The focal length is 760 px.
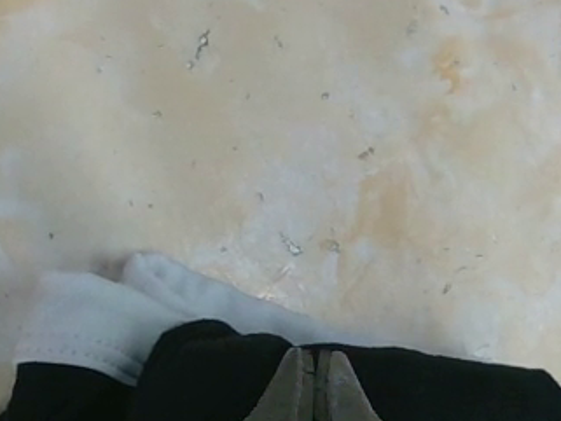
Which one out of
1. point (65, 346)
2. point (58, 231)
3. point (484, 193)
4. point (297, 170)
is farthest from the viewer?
point (484, 193)

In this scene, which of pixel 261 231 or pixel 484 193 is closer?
pixel 261 231

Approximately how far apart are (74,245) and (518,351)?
0.409 feet

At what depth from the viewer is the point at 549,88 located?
0.227 metres

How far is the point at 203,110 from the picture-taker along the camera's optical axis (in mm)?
182

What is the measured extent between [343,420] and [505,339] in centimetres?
11.9

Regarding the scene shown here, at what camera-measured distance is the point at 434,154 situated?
0.678 feet

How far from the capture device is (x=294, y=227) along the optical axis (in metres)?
0.187

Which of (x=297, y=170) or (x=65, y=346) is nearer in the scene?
(x=65, y=346)

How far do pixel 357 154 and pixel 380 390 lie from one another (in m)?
0.069

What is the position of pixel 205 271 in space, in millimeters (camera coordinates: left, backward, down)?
(17, -176, 14)

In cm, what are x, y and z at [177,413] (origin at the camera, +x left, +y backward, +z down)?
(1.9, -13.5, 3.7)

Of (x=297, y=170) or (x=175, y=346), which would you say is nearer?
(x=175, y=346)

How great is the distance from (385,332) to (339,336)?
1.3 centimetres

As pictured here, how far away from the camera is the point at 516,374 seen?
0.511 feet

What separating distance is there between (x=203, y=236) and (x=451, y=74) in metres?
0.087

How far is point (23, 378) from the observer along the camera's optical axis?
0.455 ft

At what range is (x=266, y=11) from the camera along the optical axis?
0.631ft

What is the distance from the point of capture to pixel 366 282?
193mm

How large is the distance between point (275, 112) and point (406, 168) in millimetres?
39

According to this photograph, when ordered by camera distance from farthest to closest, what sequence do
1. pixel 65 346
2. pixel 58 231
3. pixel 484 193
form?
pixel 484 193
pixel 58 231
pixel 65 346

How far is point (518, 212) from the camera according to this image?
8.50 inches

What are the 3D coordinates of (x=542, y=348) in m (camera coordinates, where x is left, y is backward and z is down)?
(-0.076, -0.213, 0.040)
